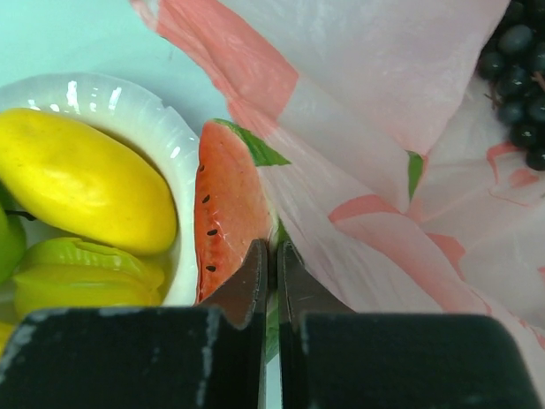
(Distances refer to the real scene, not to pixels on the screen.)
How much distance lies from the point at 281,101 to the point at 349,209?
5.2 cm

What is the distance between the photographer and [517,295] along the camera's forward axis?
0.225 meters

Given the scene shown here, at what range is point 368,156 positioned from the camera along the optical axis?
0.485 ft

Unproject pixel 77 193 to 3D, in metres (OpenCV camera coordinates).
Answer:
(-0.103, -0.006, 0.178)

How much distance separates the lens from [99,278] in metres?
0.184

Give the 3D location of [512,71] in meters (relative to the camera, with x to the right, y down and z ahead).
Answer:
(0.159, -0.088, 0.224)

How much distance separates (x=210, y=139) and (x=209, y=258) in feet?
0.193

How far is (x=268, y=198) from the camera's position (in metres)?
0.127

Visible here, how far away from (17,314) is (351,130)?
206mm

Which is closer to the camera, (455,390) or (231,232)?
(455,390)

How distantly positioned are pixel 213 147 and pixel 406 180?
92 mm

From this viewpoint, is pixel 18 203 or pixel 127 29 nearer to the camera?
pixel 18 203

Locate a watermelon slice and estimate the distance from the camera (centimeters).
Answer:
(224, 215), 16.5 centimeters

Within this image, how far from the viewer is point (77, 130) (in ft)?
0.612

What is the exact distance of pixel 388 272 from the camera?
124 mm

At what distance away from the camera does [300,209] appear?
4.98 inches

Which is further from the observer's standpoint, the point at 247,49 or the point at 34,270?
the point at 34,270

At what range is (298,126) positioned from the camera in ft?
0.462
